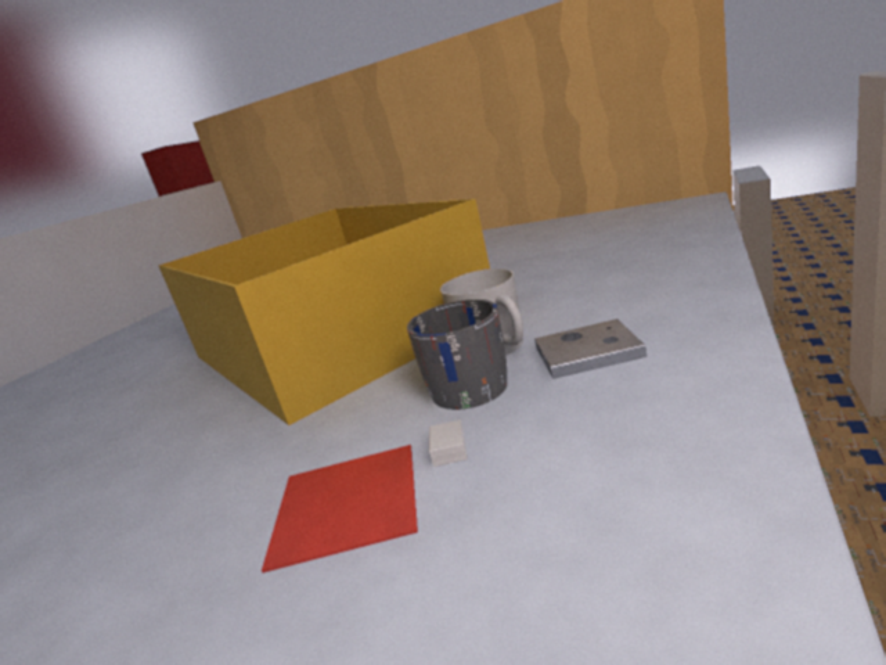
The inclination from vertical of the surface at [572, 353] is 89 deg.
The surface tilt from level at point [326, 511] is 0 deg.
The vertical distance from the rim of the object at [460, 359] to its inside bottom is 2.7 inches.
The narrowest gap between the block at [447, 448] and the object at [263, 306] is 6.3 inches.
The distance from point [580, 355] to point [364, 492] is 9.3 inches.
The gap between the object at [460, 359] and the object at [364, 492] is 2.3 inches.
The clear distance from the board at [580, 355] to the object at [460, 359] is 1.5 inches.
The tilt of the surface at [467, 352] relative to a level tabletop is 89 deg.
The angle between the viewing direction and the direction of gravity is 70 deg.
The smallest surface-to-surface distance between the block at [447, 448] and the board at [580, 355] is 4.2 inches.
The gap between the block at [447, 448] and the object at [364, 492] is 0.6 inches.
